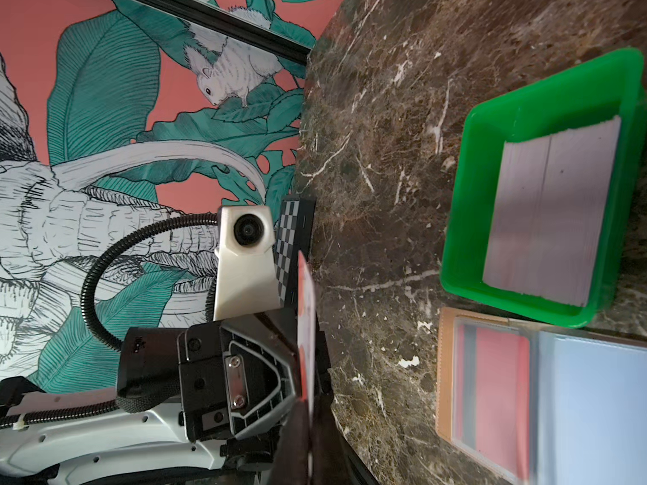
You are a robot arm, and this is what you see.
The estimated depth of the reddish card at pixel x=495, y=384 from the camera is 0.21 metres.
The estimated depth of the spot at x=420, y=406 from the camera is 0.29 metres.
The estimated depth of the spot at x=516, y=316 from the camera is 0.22 metres.
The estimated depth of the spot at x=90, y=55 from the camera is 0.55 metres.
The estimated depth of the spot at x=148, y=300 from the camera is 0.63 metres.
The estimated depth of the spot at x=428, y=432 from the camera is 0.28 metres.
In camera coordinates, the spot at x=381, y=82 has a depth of 0.42 metres.
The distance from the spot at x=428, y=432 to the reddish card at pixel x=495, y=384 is 0.10 metres.
